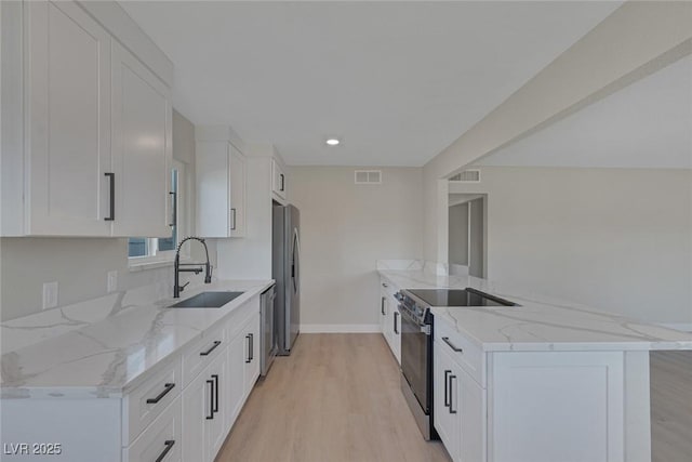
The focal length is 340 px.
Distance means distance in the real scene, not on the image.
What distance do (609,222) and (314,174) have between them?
4459 mm

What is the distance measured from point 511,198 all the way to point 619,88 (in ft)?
11.7

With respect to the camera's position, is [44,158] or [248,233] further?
[248,233]

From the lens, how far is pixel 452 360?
1.97 metres

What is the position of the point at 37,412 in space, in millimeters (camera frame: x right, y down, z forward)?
(-982, 578, 1076)

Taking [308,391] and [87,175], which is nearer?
[87,175]

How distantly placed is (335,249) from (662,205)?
5011 millimetres

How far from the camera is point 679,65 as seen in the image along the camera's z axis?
2131 mm

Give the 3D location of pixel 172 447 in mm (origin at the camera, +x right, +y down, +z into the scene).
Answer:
(-720, 898, 1404)

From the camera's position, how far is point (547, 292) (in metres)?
4.98

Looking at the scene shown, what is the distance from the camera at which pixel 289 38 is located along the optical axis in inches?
69.2

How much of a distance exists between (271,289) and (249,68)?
7.53 ft

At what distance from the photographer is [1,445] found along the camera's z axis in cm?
106

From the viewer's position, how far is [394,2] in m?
1.50

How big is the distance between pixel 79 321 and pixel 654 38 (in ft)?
9.21

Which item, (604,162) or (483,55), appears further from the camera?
(604,162)

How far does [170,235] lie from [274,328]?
7.26 feet

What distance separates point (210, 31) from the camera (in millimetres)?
1704

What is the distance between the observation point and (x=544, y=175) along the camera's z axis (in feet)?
16.5

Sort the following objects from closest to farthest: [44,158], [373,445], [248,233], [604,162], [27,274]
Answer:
[44,158] < [27,274] < [373,445] < [248,233] < [604,162]

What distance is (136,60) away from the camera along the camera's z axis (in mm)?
1661

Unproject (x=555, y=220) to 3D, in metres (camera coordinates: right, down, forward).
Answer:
(3.10, -0.16, 5.01)

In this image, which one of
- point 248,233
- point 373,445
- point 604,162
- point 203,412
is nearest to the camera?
point 203,412
